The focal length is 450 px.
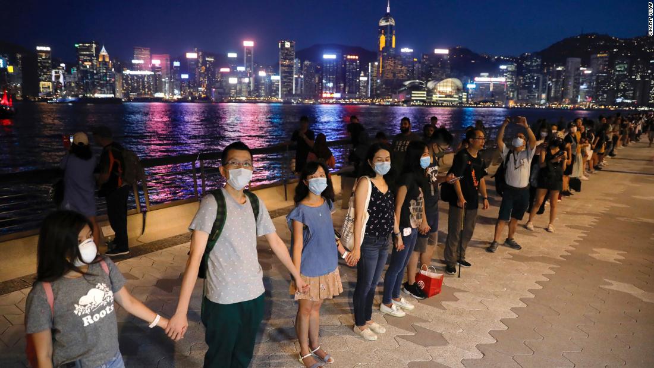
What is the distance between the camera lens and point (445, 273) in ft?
19.4

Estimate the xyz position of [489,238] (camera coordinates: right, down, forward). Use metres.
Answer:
(2.74, 0.92, 7.62)

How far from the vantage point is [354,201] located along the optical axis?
3.87m

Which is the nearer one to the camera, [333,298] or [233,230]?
[233,230]

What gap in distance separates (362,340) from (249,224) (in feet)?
6.52

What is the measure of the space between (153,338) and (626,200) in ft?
35.3

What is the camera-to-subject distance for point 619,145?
72.9 feet

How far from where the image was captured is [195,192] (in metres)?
7.74

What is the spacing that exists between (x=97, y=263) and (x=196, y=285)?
125 inches

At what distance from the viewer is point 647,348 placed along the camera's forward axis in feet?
13.6

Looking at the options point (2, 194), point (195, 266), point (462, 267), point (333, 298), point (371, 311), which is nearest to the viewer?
point (195, 266)

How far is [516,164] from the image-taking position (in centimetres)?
685

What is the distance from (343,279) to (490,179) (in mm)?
8904

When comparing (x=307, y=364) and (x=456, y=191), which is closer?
(x=307, y=364)

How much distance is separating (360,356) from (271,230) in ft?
5.43

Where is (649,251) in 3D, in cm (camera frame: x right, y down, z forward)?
(498, 105, 698)

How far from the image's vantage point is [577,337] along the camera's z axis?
14.0 feet

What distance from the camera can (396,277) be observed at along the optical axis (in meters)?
4.55

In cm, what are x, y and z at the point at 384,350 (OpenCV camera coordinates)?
(51, 146, 396)

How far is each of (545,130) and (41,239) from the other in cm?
912

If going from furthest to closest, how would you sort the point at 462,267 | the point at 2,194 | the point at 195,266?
the point at 2,194 > the point at 462,267 > the point at 195,266

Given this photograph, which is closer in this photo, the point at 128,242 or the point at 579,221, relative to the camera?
the point at 128,242

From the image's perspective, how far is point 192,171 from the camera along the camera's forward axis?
7480 mm
